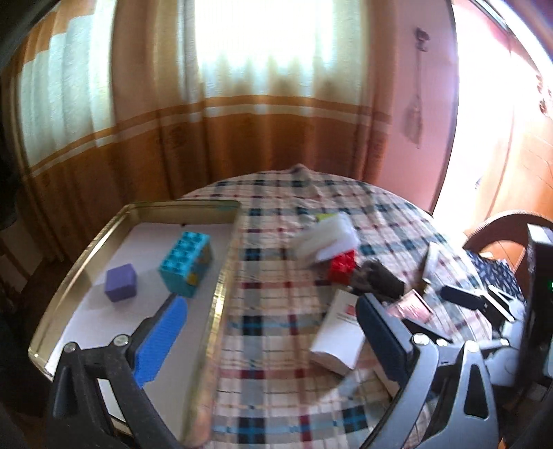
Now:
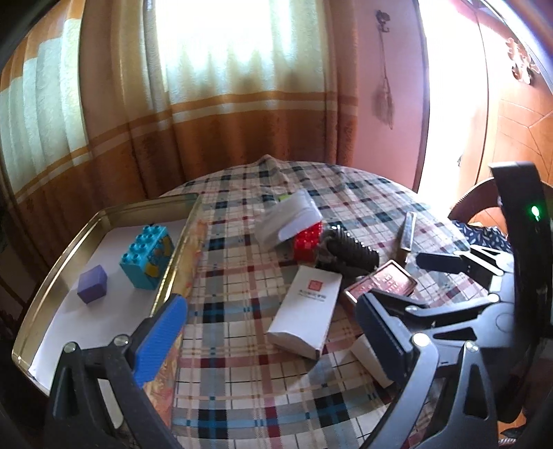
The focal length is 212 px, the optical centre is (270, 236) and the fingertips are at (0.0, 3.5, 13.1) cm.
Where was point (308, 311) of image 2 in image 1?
[346, 334]
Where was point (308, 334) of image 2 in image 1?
[343, 355]
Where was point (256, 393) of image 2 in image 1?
[292, 404]
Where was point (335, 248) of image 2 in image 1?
[373, 278]
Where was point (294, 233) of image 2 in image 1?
[331, 255]
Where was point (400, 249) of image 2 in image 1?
[422, 280]
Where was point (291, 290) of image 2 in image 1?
[330, 313]
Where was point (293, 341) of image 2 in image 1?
[333, 360]
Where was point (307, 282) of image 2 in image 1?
[344, 306]
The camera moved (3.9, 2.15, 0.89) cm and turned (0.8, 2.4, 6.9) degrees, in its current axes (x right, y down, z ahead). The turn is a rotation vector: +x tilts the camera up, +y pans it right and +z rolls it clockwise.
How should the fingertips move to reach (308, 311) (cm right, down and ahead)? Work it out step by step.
In image 1: (346, 334)
Lens distortion: too large to triangulate
Depth by eye ≈ 15.5 cm
Right of the camera ≈ 3.0 cm
Down from the camera ≈ 5.8 cm
From the fingertips = (right, down, depth) - fingertips = (3.0, 5.8, 15.5) - (0.0, 3.5, 13.1) = (3.0, 2.3, 2.4) cm
Would closing now pinch that exact spot? no
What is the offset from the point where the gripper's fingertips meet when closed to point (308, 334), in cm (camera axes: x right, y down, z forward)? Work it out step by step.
In image 1: (343, 355)
Lens distortion: too large to triangulate
Depth by eye ≈ 13.9 cm
Right of the camera ≈ 2.7 cm
Down from the camera ≈ 7.1 cm
From the fingertips = (right, down, depth) - fingertips = (2.7, 7.1, 13.9) - (0.0, 3.5, 13.1) = (2.7, 3.6, 0.8) cm
Would closing now pinch that exact spot? no
